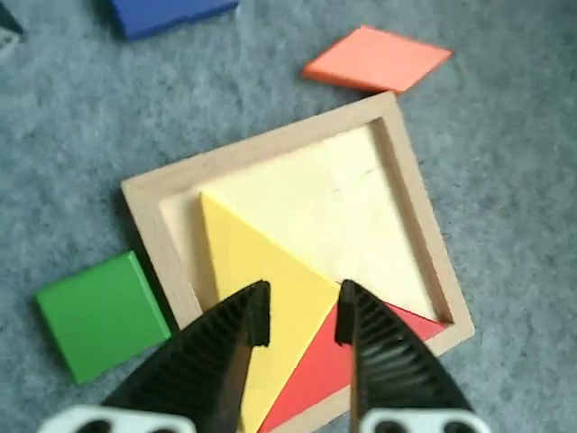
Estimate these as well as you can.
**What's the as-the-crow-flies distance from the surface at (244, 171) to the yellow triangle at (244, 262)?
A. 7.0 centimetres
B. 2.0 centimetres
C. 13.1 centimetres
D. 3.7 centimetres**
D

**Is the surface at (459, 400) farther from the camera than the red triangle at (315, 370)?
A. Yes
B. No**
B

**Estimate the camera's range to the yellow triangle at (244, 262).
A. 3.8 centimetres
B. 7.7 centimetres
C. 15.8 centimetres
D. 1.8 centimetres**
C

